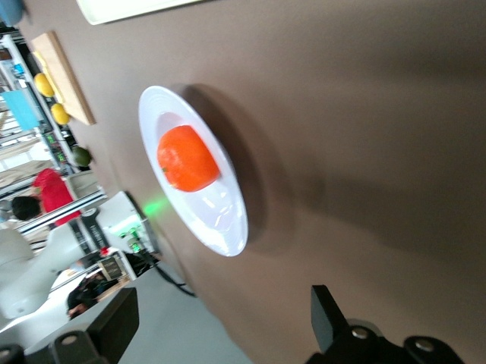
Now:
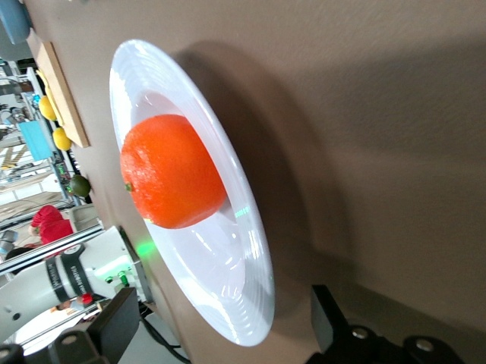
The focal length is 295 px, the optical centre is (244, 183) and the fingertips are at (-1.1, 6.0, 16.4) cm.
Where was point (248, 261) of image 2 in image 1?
[234, 208]
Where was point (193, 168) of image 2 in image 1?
[201, 158]
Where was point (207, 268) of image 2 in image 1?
[209, 215]
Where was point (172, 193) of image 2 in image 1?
[190, 172]
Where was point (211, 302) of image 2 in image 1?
[212, 234]
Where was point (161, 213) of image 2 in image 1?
[183, 183]
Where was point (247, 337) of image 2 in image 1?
[234, 249]
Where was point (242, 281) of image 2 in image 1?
[231, 219]
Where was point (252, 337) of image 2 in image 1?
[237, 248]
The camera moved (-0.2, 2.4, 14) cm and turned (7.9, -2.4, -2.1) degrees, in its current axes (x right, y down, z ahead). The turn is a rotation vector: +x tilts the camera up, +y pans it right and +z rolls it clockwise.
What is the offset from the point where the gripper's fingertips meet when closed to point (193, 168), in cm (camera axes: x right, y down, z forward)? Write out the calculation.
In image 1: (201, 158)
Lens distortion: small
Corrected for the turn = (201, 158) rotated by (-7.9, 2.4, 2.1) degrees = (214, 197)
Shift in y = 197 - 168 = 29 px
Pixels from centre = 197 - 183 = 14 px
Depth = (focal length * move down - pixels from centre * move ahead) / shift = (295 * 2.4 - 14 * 14) / 29 = (708 - 196) / 29 = 512 / 29 = 17.7 cm
Right of the camera = (x - centre x) * depth / focal length = (193 - 244) * 17.7 / 295 = -3.1 cm
Down from the camera = (y - centre y) * depth / focal length = (168 - 183) * 17.7 / 295 = -0.9 cm
From the fingertips = (right, down, depth) - fingertips = (-3.1, -0.9, 17.7) - (-1.1, 6.0, 16.4) = (-2.0, -6.9, 1.3) cm
Between the fingers? no
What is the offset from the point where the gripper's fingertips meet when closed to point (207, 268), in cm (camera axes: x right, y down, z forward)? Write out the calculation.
In image 1: (209, 215)
Lens distortion: small
Corrected for the turn = (209, 215) rotated by (-7.9, 2.4, 2.1) degrees = (219, 256)
Shift in x = 219 - 207 = 12 px
Pixels from centre = 219 - 244 = -25 px
Depth = (focal length * move right - pixels from centre * move ahead) / shift = (295 * (-0.2) - (-25) * 14) / 12 = (-59 - (-350)) / 12 = 291 / 12 = 24.2 cm
Right of the camera = (x - centre x) * depth / focal length = (207 - 244) * 24.2 / 295 = -3.0 cm
Down from the camera = (y - centre y) * depth / focal length = (268 - 183) * 24.2 / 295 = 7.0 cm
From the fingertips = (right, down, depth) - fingertips = (-3.0, 7.0, 24.2) - (-1.1, 6.0, 16.4) = (-1.9, 1.0, 7.8) cm
Between the fingers? no
